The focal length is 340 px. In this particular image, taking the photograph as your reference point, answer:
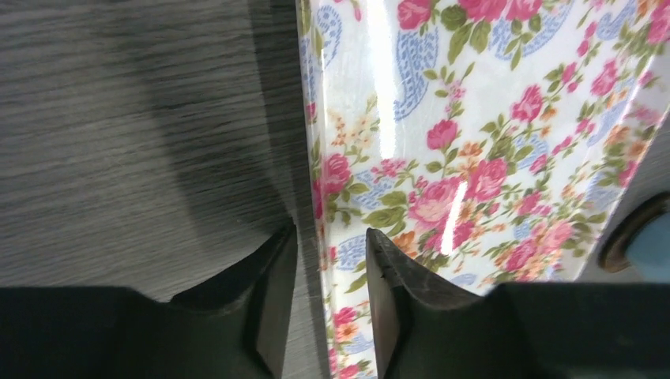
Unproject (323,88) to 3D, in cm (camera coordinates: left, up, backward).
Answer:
(0.4, 3.7, -12.1)

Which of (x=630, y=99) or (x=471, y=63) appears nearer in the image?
(x=471, y=63)

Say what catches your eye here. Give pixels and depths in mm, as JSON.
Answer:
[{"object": "table", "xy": [119, 118], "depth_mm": 102}, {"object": "tray", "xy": [490, 118], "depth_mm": 162}]

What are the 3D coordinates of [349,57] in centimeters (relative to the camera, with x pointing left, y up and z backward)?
(-0.5, 4.7, -11.9)

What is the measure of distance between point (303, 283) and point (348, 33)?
0.386ft

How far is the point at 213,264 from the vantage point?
0.145m

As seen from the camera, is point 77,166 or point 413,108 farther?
point 413,108

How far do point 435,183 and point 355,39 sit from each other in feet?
0.276

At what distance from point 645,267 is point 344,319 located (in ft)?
0.920

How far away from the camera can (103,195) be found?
0.112 metres

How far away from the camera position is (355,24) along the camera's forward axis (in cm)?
11.4

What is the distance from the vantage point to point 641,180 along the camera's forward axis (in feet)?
0.891

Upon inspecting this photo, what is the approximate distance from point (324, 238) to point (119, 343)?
12.8cm

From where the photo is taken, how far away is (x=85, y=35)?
3.48 inches

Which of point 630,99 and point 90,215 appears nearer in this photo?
point 90,215

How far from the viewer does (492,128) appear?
6.53 inches

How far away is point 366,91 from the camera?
128mm

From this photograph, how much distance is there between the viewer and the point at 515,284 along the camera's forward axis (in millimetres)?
35
